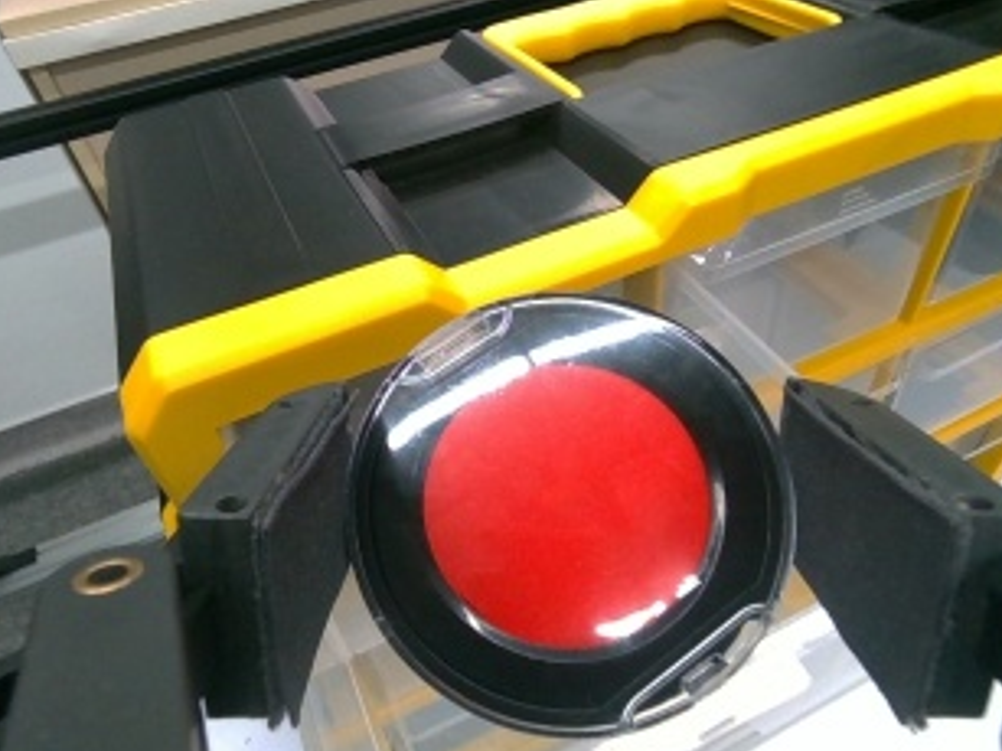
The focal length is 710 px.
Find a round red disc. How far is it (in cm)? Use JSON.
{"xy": [569, 484], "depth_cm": 7.9}
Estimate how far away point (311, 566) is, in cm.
8.1
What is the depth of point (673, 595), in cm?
7.7
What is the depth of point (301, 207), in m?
0.18
